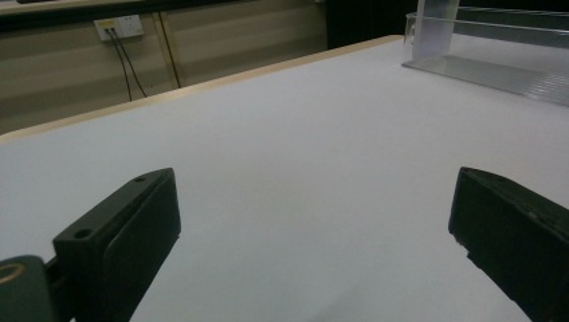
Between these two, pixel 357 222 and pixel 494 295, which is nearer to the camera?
pixel 494 295

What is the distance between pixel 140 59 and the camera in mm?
1317

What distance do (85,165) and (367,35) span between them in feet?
4.614

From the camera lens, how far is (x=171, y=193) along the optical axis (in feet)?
0.295

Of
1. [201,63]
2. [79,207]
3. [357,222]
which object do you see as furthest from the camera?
[201,63]

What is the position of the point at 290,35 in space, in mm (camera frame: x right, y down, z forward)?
(34, -757, 1749)

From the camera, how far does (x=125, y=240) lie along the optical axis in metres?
0.067

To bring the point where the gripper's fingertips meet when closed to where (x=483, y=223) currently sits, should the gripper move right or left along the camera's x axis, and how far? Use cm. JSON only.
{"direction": "right", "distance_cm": 4.3}

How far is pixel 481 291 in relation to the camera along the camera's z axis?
0.155 meters

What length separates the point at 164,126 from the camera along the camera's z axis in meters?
0.335

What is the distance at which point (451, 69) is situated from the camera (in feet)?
1.306

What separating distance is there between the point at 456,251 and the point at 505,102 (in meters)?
0.247

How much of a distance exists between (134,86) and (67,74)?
25.4cm

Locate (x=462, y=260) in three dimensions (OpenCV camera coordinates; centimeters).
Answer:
(10.4, 5.9, 17.0)

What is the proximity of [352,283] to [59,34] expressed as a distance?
1423mm

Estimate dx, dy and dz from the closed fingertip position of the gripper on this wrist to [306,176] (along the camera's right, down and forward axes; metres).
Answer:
(0.009, 0.005, 0.131)

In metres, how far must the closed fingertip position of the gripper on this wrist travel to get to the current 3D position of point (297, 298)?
0.082

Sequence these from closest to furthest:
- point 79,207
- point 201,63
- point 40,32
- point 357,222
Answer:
point 357,222 → point 79,207 → point 40,32 → point 201,63

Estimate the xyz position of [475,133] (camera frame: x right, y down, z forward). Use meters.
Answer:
(0.185, -0.027, 0.281)

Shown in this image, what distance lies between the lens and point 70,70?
1177 mm

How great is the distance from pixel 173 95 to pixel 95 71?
101.8 cm

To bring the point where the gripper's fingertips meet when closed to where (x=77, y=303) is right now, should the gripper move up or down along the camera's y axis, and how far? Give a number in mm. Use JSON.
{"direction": "down", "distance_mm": 23}

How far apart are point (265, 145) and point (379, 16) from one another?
1.292 m

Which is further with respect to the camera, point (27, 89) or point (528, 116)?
point (27, 89)

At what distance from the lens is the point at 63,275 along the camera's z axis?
6.0cm

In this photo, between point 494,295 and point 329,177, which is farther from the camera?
point 329,177

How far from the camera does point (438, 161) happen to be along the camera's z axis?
0.815 ft
